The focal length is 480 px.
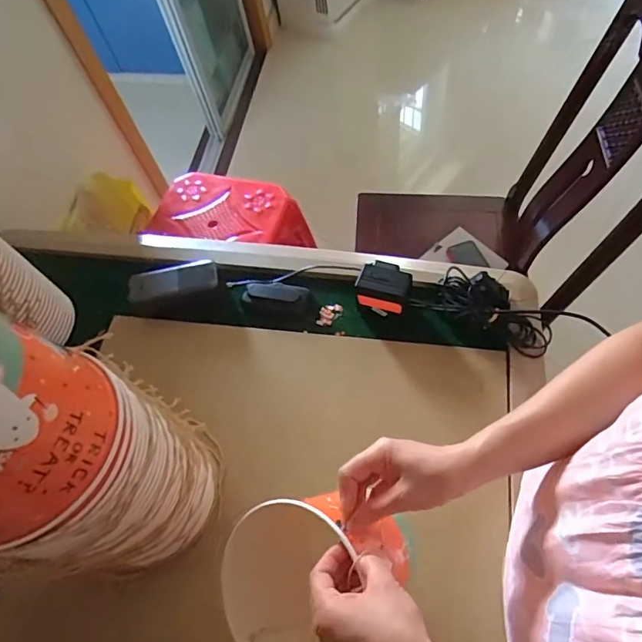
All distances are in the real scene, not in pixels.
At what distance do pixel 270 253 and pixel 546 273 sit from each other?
60.5 centimetres

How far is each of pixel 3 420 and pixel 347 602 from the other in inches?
10.08

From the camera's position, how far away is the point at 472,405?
0.636m

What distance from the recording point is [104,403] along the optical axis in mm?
411

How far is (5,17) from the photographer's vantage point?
1140 mm

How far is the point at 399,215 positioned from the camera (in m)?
1.249

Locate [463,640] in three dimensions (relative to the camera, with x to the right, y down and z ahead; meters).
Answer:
(0.157, 0.349, 0.501)

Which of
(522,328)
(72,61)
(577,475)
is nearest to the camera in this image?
(577,475)

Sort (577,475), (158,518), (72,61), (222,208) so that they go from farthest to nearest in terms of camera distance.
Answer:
(72,61) > (222,208) > (158,518) > (577,475)

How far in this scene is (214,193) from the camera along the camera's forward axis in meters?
1.148

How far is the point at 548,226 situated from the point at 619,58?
0.358m

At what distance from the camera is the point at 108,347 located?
706mm

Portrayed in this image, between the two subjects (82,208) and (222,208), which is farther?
(82,208)

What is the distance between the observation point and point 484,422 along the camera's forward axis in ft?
2.062

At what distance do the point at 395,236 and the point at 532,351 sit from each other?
26.10 inches

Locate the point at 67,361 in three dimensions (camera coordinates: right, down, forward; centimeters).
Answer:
(-18.8, 3.2, 39.2)

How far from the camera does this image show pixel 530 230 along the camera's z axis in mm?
1119

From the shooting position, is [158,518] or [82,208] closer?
[158,518]

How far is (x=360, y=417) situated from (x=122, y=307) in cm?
41.8

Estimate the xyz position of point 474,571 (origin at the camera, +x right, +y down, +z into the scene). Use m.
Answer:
(0.184, 0.297, 0.543)

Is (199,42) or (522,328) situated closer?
(522,328)

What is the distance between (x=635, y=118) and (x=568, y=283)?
0.989 feet

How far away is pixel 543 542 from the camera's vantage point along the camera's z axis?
1.222 ft
